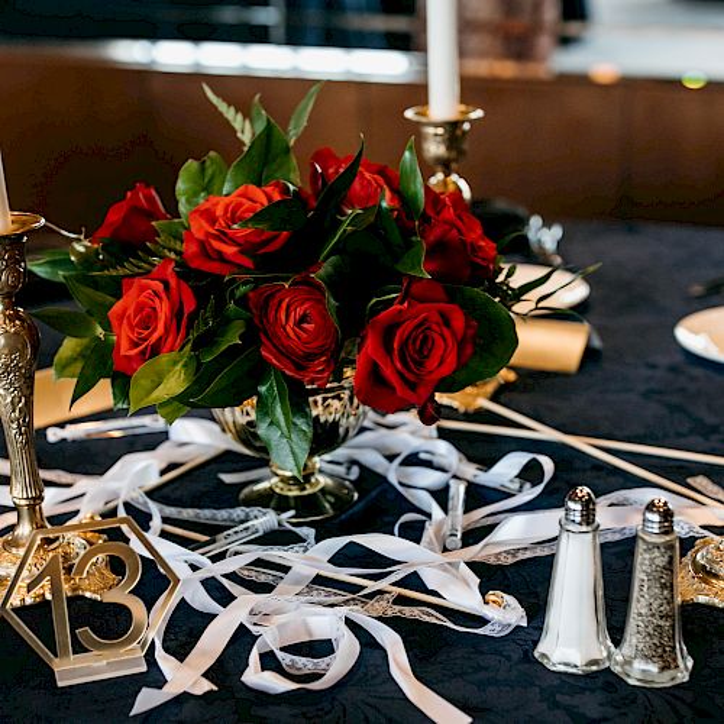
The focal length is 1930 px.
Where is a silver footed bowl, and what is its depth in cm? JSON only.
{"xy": [325, 439], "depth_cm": 131.3}
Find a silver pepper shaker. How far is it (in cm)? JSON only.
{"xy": [653, 607], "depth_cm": 111.0}
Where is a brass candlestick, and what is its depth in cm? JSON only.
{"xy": [448, 180], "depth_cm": 155.2}
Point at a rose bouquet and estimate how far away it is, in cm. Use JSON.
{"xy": [283, 290], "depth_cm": 120.6}
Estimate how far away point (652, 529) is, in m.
1.101
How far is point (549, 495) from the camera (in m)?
1.361
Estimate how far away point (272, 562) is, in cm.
127.0
